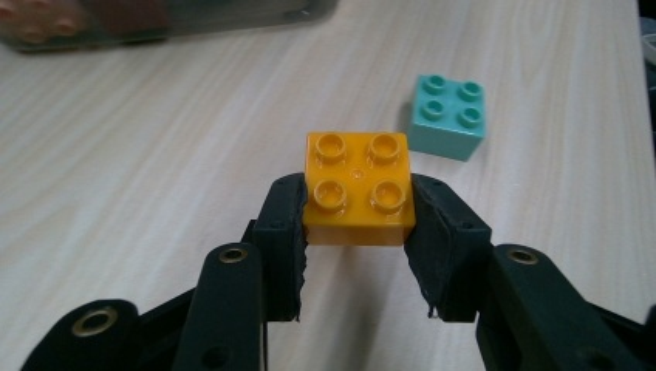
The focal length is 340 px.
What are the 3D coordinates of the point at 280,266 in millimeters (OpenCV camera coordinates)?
(-11, 18, 76)

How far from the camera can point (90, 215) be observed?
139 millimetres

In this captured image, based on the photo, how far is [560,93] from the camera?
0.187 m

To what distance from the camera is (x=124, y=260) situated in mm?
131

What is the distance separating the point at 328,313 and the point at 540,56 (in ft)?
0.644

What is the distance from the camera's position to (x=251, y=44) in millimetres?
195

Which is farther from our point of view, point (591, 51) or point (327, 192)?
point (591, 51)

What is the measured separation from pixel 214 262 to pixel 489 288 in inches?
2.33

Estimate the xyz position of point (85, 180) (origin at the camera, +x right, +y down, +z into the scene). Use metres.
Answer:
(-0.107, -0.003, 0.147)

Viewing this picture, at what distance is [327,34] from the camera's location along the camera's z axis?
0.202 m

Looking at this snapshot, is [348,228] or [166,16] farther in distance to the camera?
[166,16]

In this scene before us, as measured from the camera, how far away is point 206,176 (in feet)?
0.494

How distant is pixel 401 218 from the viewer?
9.3 centimetres

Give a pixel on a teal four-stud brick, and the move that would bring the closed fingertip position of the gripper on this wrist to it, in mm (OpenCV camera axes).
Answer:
[449, 116], offset (44, -38, 35)

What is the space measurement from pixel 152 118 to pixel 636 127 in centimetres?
25.1

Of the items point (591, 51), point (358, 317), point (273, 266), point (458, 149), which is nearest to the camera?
point (273, 266)

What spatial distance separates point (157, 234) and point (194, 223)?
1.5 cm

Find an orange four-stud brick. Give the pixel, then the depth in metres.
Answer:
[356, 189], 0.096 metres

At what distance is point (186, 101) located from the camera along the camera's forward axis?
0.564 ft
